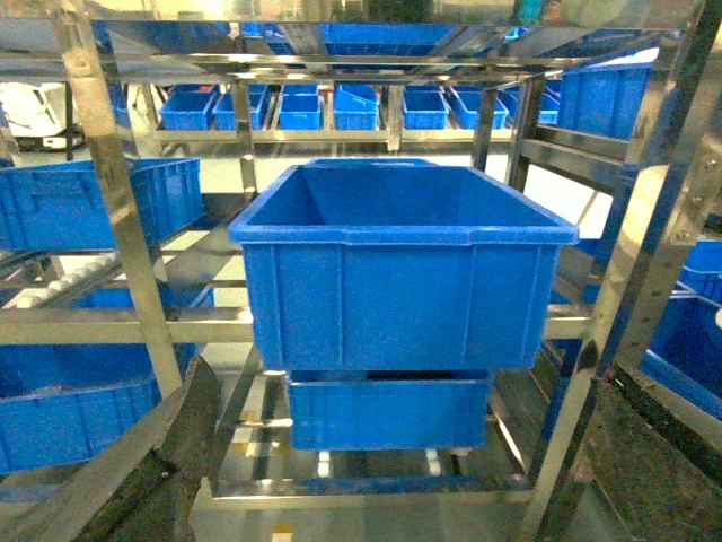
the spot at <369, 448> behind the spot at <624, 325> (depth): 232 millimeters
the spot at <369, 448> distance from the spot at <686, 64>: 828 millimeters
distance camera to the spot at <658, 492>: 81 millimeters
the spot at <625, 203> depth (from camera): 606 millimeters
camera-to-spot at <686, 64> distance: 518 millimeters
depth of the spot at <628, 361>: 770 millimeters
